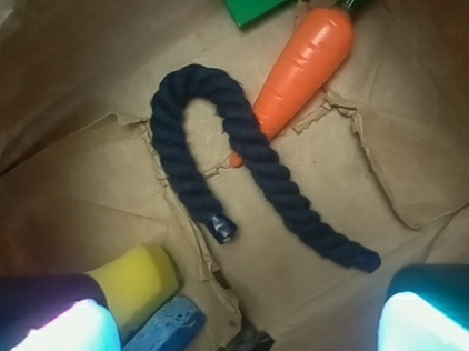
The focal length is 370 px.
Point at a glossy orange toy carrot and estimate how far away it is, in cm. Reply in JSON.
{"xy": [306, 71], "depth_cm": 18.5}
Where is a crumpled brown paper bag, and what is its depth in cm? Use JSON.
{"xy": [431, 167], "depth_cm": 20.0}
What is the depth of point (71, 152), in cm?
20.9
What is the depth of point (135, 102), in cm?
20.7
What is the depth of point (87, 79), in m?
0.203
